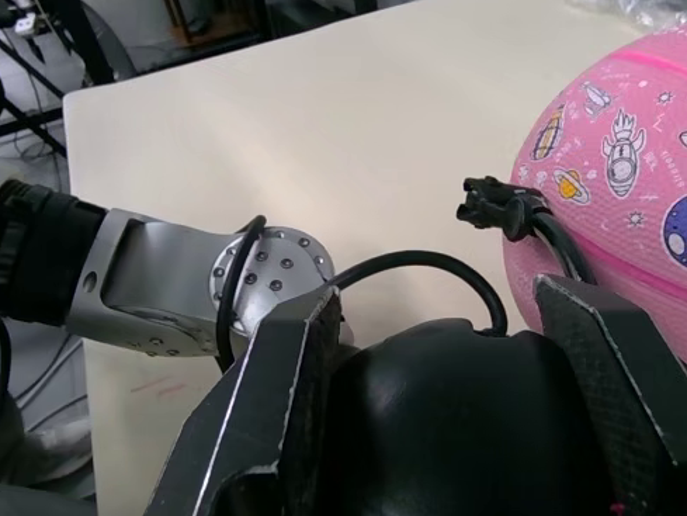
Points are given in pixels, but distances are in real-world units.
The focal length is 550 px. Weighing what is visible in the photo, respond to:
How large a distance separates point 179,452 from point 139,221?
0.721ft

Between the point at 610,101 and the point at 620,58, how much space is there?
26mm

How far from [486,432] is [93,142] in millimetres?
635

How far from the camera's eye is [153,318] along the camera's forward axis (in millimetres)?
257

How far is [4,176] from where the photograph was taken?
249 mm

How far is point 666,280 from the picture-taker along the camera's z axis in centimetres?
17.9

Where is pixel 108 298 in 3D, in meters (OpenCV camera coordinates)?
(-0.104, 0.018, 0.250)

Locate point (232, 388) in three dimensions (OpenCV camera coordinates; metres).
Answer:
(-0.014, 0.016, 0.069)

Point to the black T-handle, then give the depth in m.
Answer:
(461, 473), 0.069 m

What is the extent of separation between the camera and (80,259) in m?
0.247

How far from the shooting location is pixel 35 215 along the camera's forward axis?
0.804 ft

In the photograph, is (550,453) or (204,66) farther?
(204,66)

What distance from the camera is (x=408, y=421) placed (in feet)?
0.247

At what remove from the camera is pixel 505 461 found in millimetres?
69

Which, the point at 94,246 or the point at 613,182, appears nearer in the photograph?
the point at 613,182

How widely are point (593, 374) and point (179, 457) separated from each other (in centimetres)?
5.5

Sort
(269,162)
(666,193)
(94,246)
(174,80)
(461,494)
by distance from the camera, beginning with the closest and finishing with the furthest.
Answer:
(461,494), (666,193), (94,246), (269,162), (174,80)

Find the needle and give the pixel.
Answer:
(495, 204)

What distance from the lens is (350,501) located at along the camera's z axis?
0.072 metres
